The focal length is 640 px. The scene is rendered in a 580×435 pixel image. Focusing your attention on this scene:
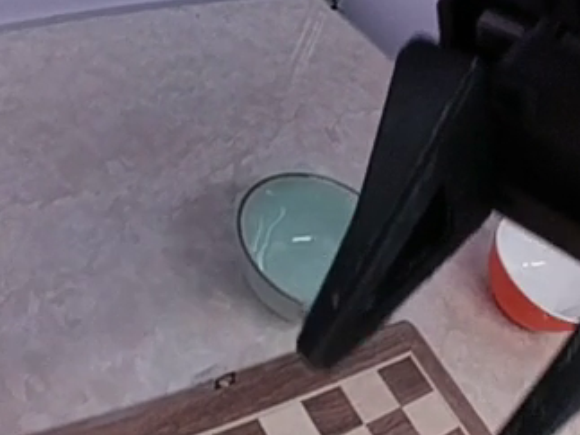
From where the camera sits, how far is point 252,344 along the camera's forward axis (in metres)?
0.423

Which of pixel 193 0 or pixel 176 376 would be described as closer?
pixel 176 376

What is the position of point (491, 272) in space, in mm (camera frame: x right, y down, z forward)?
(164, 46, 501)

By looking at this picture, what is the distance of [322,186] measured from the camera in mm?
460

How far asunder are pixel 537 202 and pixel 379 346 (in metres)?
0.283

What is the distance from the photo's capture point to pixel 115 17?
0.626m

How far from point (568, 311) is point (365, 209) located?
0.434 meters

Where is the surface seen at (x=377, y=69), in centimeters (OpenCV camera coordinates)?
(10.3, -17.3, 72.6)

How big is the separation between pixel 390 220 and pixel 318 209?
0.328 metres

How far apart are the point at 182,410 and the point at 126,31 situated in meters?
0.415

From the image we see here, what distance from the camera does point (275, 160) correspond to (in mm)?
556

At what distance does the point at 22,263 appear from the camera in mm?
402

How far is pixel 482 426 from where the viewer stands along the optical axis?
400mm

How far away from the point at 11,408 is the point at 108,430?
0.210 ft

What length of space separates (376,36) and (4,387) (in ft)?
2.244

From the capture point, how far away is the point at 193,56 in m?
0.623

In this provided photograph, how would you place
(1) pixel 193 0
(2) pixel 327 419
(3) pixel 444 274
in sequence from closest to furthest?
1. (2) pixel 327 419
2. (3) pixel 444 274
3. (1) pixel 193 0

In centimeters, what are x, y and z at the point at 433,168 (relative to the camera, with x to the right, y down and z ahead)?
(3.1, -1.1, 13.4)

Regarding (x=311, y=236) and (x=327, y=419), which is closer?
(x=327, y=419)

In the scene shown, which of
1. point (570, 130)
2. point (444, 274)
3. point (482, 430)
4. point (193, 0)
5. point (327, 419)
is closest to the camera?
point (570, 130)

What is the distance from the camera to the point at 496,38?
14.6 centimetres

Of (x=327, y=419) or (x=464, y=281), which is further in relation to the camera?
(x=464, y=281)

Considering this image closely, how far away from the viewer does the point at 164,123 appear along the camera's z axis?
0.544m
